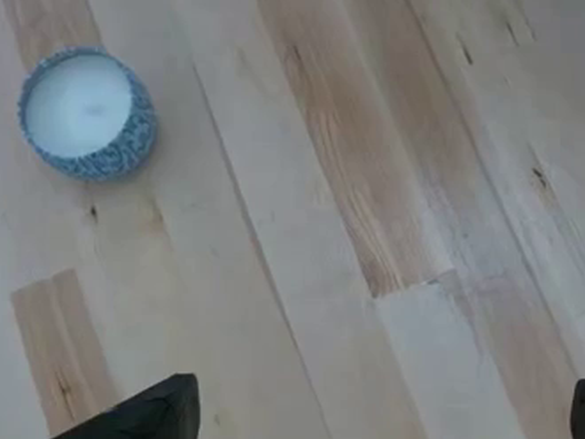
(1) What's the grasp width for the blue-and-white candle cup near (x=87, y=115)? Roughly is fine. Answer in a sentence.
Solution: The physical width of the blue-and-white candle cup near (x=87, y=115) comes out to 0.07m.
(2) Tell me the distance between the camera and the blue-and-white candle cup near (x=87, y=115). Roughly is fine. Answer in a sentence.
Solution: The z-distance from the camera to the blue-and-white candle cup near (x=87, y=115) is 0.28m.
